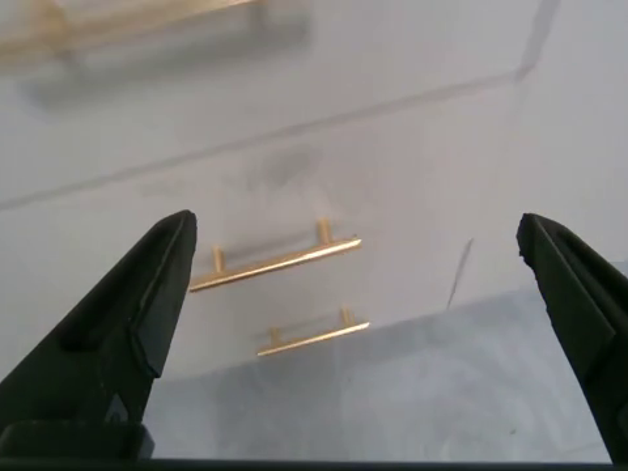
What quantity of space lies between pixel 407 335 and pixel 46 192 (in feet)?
2.019

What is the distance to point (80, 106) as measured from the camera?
241 mm

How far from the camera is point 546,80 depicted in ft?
0.970

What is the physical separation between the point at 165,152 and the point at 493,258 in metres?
0.422

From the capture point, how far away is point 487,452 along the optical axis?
2.114 feet

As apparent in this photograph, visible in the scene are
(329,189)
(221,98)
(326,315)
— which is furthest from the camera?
(326,315)

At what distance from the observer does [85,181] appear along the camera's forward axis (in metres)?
0.286

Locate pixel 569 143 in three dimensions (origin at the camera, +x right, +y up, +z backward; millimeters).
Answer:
(224, 81, -363)

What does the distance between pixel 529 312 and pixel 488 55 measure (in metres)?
0.598

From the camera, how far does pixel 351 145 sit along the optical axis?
0.311 meters

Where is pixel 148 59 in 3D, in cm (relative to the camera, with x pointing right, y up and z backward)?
(-8.7, 9.3, -22.6)

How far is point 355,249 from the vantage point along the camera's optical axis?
0.425 meters

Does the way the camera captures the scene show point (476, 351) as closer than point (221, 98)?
No

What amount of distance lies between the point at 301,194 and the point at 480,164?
0.158 meters

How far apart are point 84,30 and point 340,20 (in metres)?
0.129

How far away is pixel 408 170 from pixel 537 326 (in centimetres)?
53.1

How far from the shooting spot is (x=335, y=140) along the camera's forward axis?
0.304 metres

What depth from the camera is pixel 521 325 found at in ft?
2.395

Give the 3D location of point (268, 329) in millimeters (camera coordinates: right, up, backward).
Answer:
(-59, -122, -557)

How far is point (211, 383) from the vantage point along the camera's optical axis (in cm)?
78.9

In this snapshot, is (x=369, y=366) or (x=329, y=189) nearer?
(x=329, y=189)

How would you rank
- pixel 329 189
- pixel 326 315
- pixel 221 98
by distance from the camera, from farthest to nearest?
1. pixel 326 315
2. pixel 329 189
3. pixel 221 98
